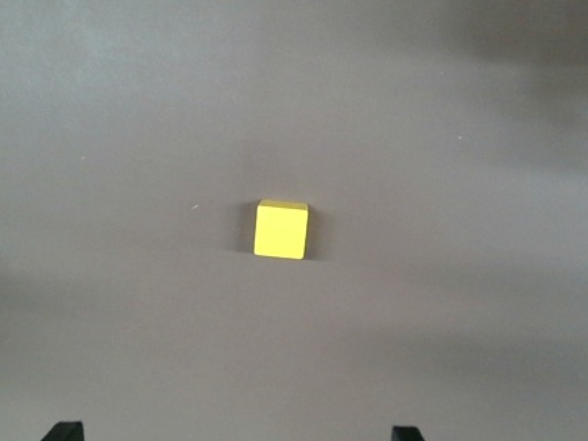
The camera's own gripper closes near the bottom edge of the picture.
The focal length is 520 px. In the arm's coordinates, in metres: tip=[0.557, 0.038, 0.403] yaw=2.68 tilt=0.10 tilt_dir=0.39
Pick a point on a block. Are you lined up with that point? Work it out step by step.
Block: at (281, 231)
Going straight down, the gripper lands at: (287, 238)
Offset right in the image ≈ -0.007 m
Offset up in the image ≈ 0.008 m
Image right, in the arm's axes = (cos(yaw), sin(yaw)) = (cos(2.68), sin(2.68)) = (-0.895, 0.445)
Image up, in the arm's axes = (-sin(yaw), cos(yaw)) = (-0.445, -0.895)
Move = offset right · image right + offset up · image up = -0.007 · (-0.895, 0.445) + 0.008 · (-0.445, -0.895) = (0.003, -0.010) m
Goal = tip + move = (0.557, 0.038) + (0.003, -0.010) = (0.560, 0.028) m
Distance to move = √(0.003² + (-0.010)²) = 0.010 m
Lined up (within 0.02 m)? 0.010 < 0.02, so yes
